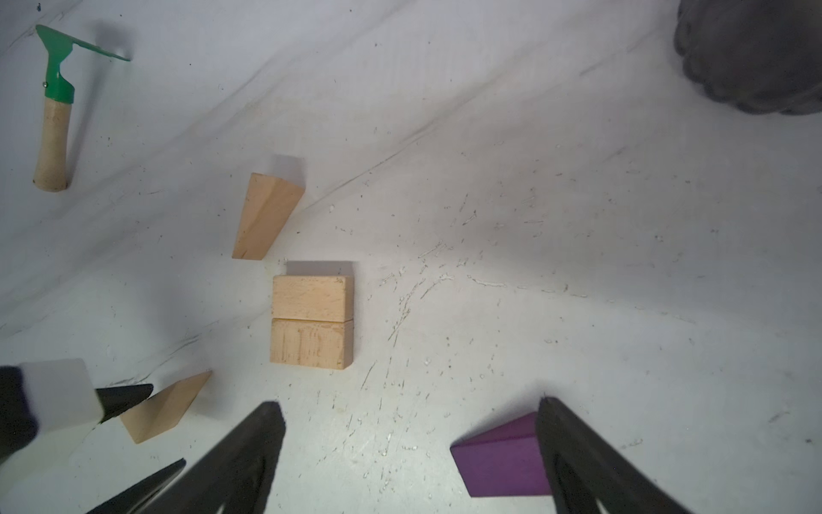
Would you say the tan rectangular block at (306, 343) is less than 20 cm from the gripper's fingertips? True or false?
Answer: true
